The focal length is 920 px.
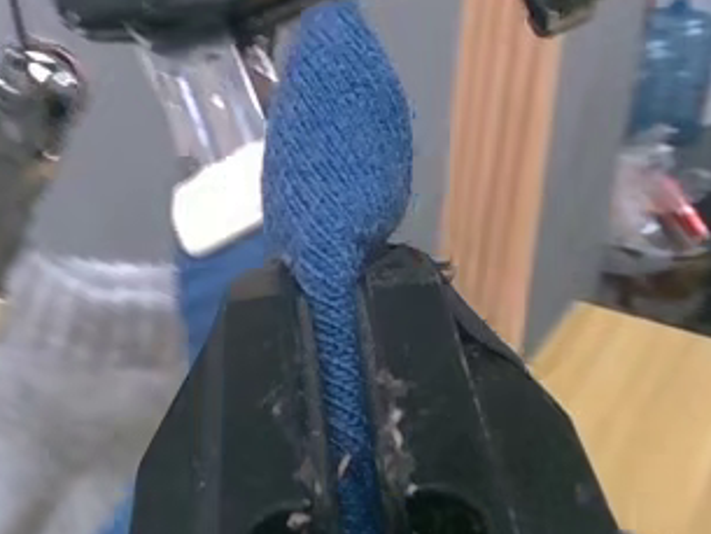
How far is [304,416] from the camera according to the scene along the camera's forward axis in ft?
0.236

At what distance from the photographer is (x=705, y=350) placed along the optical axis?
0.558 m

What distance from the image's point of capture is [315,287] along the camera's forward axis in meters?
0.092

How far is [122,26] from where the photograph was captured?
12.8 cm

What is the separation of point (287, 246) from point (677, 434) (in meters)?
0.433

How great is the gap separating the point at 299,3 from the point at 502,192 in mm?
296

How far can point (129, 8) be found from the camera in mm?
125

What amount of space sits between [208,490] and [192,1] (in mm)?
78

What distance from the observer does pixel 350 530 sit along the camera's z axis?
76 mm

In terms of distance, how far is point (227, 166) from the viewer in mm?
124

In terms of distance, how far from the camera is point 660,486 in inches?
17.57

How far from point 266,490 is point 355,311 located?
2.6 centimetres

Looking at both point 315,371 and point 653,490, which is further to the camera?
point 653,490

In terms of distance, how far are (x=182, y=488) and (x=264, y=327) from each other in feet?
0.062

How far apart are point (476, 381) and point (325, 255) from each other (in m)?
0.023

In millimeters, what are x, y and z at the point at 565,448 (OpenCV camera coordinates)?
(16, 14, 72)

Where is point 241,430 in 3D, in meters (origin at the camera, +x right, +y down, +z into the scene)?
(-0.009, 0.012, 0.071)

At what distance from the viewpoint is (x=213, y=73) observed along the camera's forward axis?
127mm

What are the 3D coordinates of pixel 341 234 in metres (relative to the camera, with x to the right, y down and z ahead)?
(-0.002, -0.003, 0.095)

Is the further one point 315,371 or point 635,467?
point 635,467
